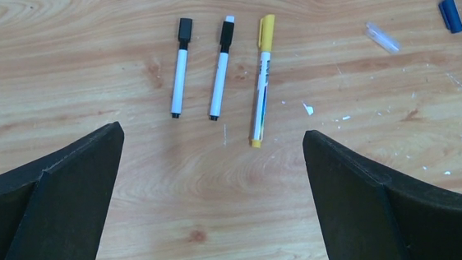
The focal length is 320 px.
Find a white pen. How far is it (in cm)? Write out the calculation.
Position in the image: (227, 33)
Edges: (213, 120), (229, 15)
Size in the image = √((229 − 213)² + (120 − 15)²) = 106 px
Real size ≈ 11.1 cm
Distance = focal length × real size ÷ size in the image = 320 × 11.1 ÷ 106 = 33.5 cm
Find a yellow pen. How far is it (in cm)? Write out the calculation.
Position in the image: (267, 24)
Edges: (255, 147), (268, 15)
Size in the image = √((268 − 255)² + (147 − 15)²) = 133 px
Real size ≈ 14.1 cm
Distance = focal length × real size ÷ size in the image = 320 × 14.1 ÷ 133 = 33.9 cm
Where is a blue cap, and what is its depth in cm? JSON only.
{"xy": [448, 7], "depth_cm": 36.0}
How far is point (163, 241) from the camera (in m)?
0.316
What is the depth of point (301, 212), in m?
0.328
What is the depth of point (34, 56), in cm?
33.2
